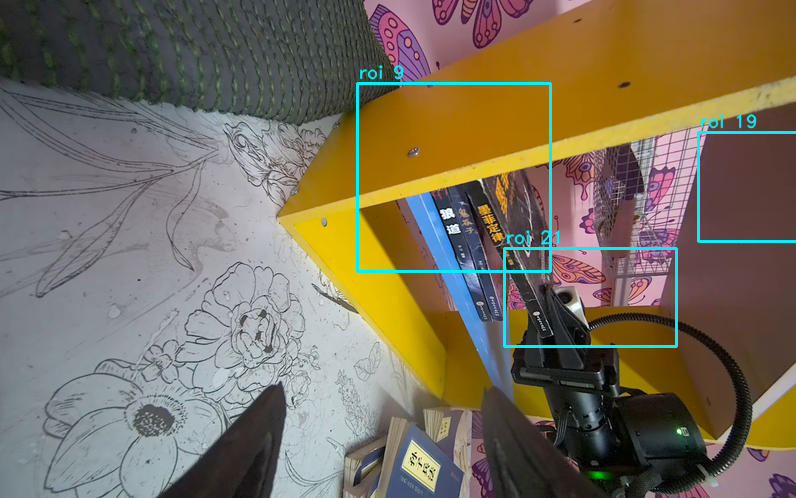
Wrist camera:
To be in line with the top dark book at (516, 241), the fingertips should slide 0.126 metres right.
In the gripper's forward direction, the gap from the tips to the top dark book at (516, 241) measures 0.167 metres.
